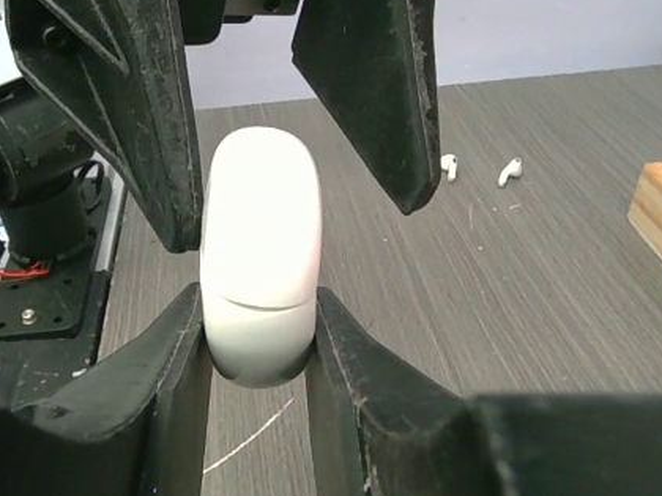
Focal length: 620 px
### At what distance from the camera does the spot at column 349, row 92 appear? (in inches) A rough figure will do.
roughly 7 in

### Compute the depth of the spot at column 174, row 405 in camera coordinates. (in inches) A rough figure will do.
roughly 3 in

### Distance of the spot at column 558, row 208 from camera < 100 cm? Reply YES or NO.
YES

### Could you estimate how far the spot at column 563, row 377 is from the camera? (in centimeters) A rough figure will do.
roughly 39 cm

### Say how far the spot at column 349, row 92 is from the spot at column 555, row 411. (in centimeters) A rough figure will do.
roughly 14 cm

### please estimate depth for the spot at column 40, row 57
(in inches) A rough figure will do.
roughly 6 in

